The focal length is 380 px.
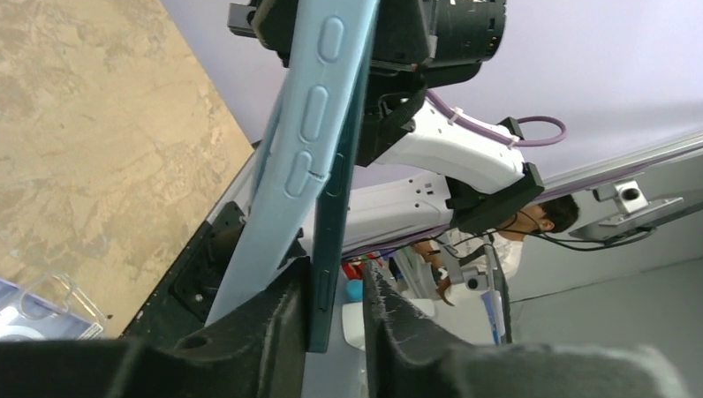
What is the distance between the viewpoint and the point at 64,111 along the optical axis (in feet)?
1.34

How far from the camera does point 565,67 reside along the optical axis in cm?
64.2

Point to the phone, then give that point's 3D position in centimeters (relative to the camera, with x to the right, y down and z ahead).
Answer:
(334,217), at (-0.5, 0.5, 10.1)

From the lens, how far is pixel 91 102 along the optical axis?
441mm

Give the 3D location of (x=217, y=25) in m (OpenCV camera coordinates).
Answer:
(-0.231, -0.300, 0.656)

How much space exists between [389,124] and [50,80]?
37.5cm

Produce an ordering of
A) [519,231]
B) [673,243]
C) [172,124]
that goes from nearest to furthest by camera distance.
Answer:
[172,124] → [519,231] → [673,243]

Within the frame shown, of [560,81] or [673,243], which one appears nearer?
[560,81]

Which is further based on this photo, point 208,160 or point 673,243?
point 673,243

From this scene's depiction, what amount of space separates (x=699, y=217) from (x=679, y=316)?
695 mm

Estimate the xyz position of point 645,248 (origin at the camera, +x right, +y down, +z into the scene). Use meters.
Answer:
(2.138, 0.360, 2.698)

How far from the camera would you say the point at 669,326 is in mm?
2537

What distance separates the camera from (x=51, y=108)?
1.299ft

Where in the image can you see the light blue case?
(301,138)

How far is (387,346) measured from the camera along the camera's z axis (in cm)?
6.9

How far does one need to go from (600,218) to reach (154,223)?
86.3 centimetres

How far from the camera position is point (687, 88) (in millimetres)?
640

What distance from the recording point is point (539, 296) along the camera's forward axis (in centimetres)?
308.2

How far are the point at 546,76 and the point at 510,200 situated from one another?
36.0 centimetres
